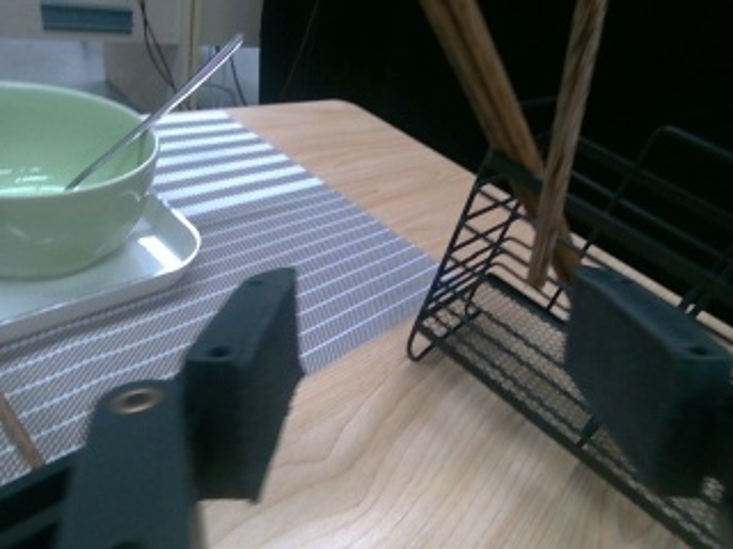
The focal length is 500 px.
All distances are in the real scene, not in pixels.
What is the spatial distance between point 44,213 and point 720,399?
0.241 m

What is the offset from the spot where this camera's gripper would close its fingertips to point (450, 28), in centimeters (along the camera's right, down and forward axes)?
(1.5, -9.2, 5.5)

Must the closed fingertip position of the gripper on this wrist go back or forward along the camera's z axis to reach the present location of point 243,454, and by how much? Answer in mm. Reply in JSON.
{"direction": "back", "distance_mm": 40}

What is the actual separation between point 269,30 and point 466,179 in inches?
42.60

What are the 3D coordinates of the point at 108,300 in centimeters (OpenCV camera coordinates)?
(-12.8, 1.3, 25.1)

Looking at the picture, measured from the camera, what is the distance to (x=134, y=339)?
0.246 meters

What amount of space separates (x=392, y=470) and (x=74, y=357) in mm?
153

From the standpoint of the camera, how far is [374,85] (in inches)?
58.40

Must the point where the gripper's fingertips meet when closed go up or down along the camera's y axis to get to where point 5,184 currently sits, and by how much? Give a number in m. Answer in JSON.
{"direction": "up", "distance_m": 0.058}

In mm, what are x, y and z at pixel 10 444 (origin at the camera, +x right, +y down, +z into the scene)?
(-136, 65, 193)

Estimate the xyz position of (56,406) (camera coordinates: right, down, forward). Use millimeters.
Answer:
(-129, 55, 209)

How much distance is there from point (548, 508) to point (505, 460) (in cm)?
2.8

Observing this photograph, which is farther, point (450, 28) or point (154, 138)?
point (154, 138)

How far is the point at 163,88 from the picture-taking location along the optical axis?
1.557m

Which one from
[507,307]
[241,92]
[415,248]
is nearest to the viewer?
[507,307]

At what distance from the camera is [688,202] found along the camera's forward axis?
0.748ft

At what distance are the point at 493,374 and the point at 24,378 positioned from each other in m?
0.231

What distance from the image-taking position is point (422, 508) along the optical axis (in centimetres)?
21.2

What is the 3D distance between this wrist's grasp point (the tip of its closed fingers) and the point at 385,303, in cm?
20.4

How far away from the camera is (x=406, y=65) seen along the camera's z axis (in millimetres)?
1310

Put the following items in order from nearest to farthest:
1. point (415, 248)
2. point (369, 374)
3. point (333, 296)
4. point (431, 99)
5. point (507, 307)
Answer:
point (369, 374), point (333, 296), point (507, 307), point (415, 248), point (431, 99)

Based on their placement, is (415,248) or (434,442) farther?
(415,248)

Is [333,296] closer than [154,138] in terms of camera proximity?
No

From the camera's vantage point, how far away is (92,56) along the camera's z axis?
199.8 centimetres

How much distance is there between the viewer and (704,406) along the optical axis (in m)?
0.070

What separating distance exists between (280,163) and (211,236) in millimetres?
128

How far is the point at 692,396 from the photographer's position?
70 mm
